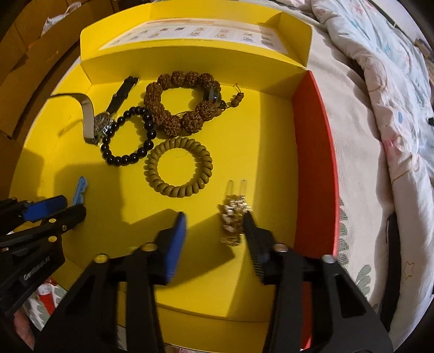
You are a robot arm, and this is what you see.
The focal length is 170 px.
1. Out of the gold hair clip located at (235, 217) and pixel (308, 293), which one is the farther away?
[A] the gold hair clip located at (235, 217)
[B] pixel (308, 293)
[A]
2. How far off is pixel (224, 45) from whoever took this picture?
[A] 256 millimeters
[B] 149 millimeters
[B]
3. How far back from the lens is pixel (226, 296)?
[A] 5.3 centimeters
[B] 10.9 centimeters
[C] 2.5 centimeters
[B]
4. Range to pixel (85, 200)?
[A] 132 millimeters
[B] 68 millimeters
[A]
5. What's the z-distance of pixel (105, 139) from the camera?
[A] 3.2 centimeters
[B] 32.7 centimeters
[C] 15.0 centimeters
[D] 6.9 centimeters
[C]
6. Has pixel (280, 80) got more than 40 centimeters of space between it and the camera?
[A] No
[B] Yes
[A]
